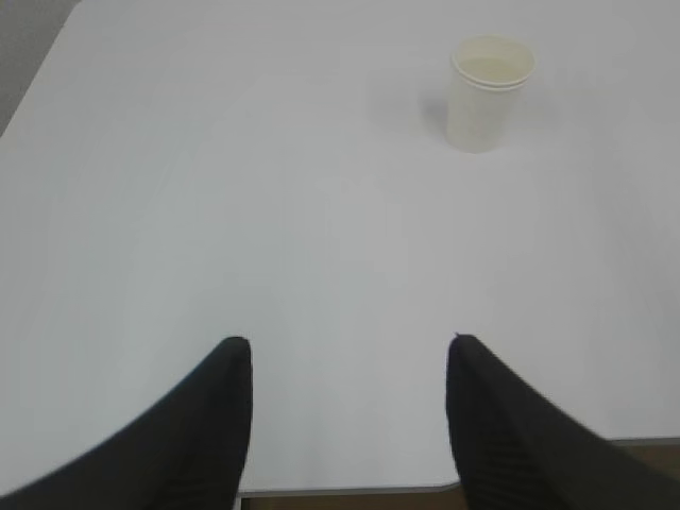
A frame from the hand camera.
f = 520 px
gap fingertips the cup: 0.429 m.
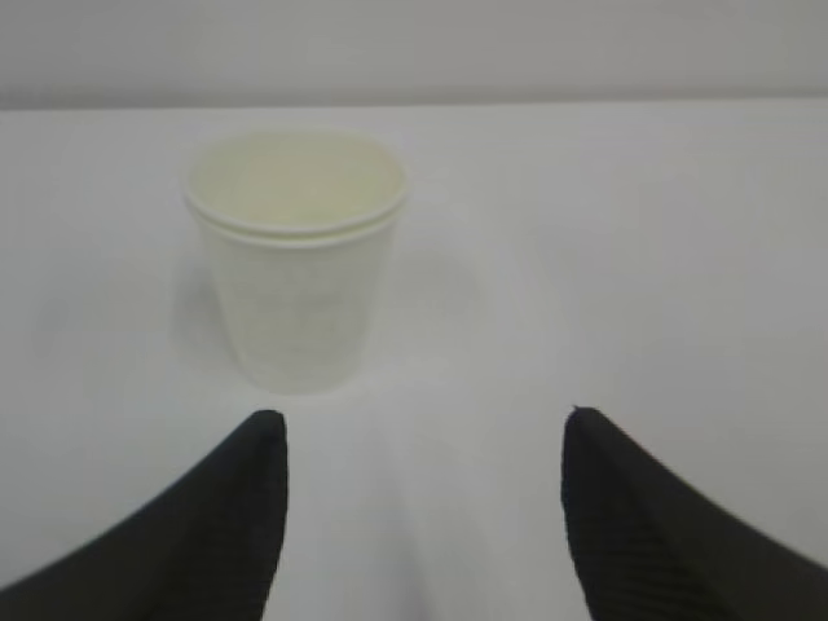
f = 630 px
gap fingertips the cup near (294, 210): 0.152 m.
